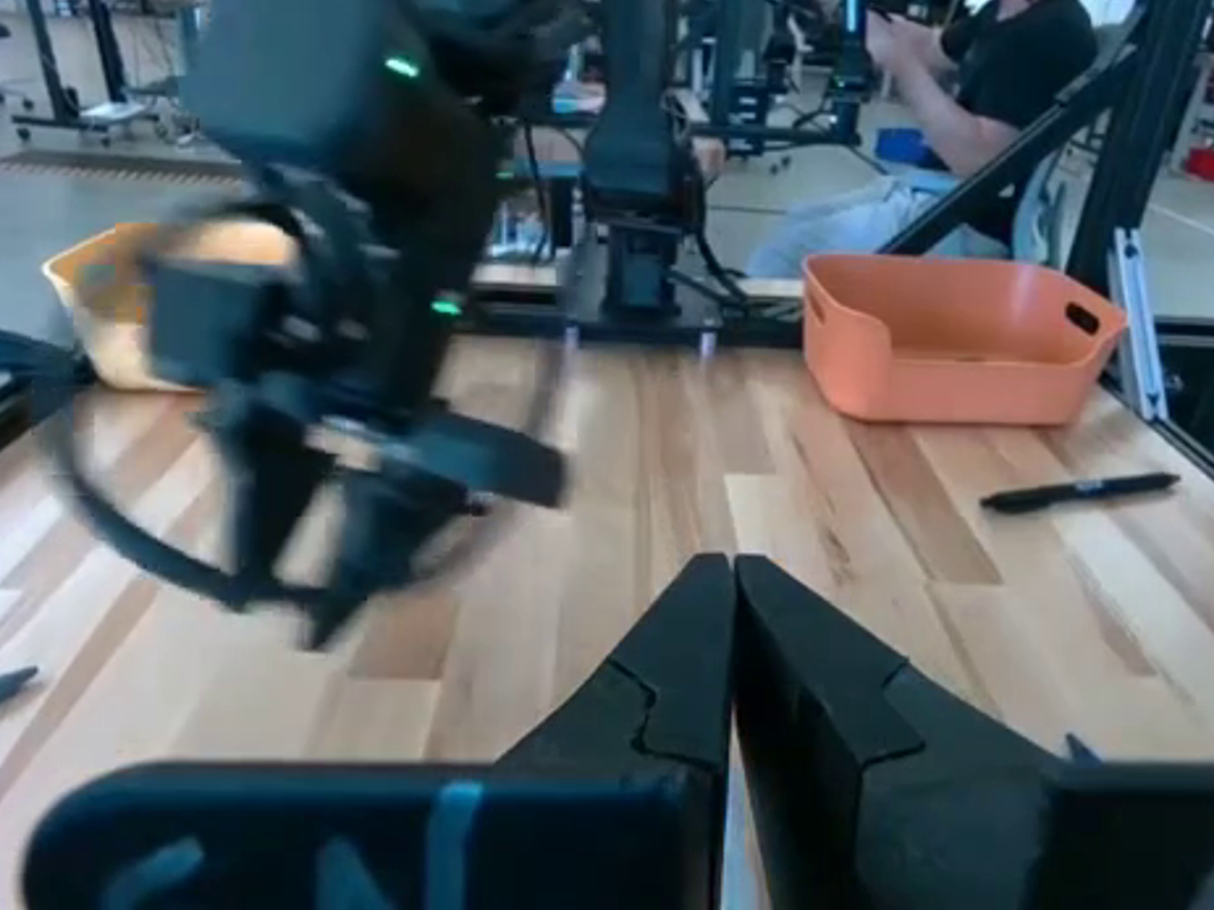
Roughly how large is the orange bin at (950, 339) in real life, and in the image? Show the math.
True span ~ 20.0 cm
Edges: (806, 336), (1116, 345)
Apparent span = sqrt((1116 - 806)**2 + (345 - 336)**2) = 310 px
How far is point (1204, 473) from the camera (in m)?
0.540
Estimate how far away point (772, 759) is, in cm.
8.2
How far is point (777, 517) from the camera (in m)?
0.461
